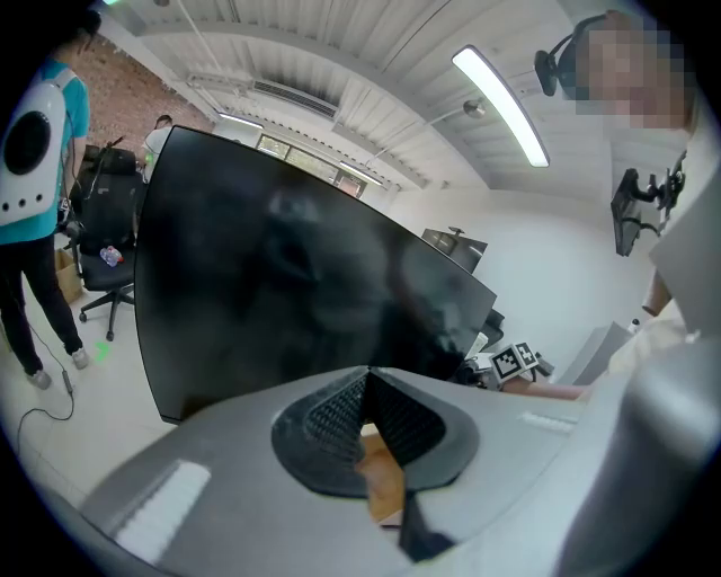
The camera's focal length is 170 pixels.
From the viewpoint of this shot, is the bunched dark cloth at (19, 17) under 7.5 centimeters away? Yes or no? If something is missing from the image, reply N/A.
N/A
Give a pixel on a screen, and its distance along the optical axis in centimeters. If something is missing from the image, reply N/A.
(281, 283), 15.7 centimeters
